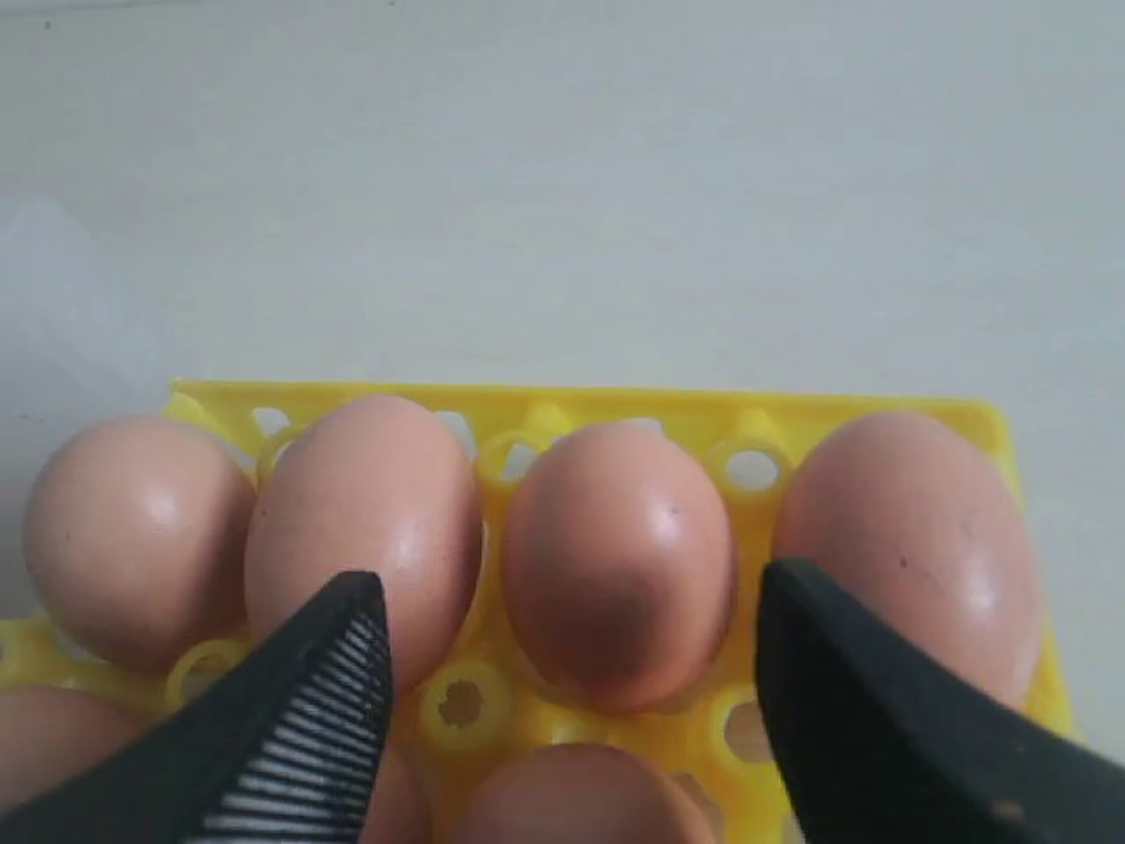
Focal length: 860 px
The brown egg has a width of 39 millimeters.
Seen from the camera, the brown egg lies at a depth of 133 millimeters.
